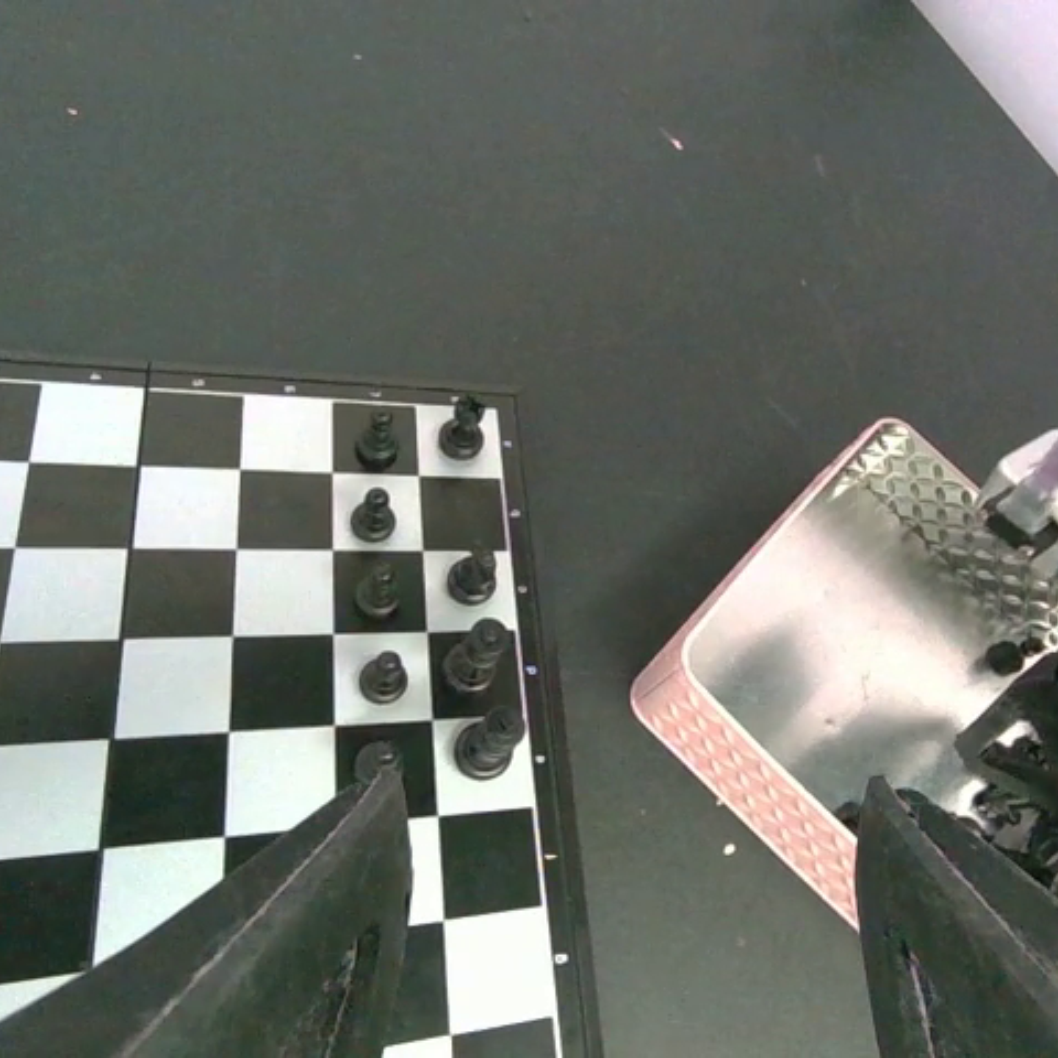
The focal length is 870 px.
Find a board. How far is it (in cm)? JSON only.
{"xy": [150, 644], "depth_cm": 27.2}
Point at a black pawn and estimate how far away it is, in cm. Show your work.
Position in the image: (483, 750)
Edge pixels: (458, 767), (523, 722)
Apparent size = √((523 − 458)² + (767 − 722)²) = 79 px
Physical size ≈ 2.7 cm
Distance = focal length × physical size ÷ apparent size = 870 × 2.7 ÷ 79 = 29.7 cm
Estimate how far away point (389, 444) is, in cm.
32.4
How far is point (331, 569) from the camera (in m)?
0.303
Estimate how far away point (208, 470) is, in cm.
30.3
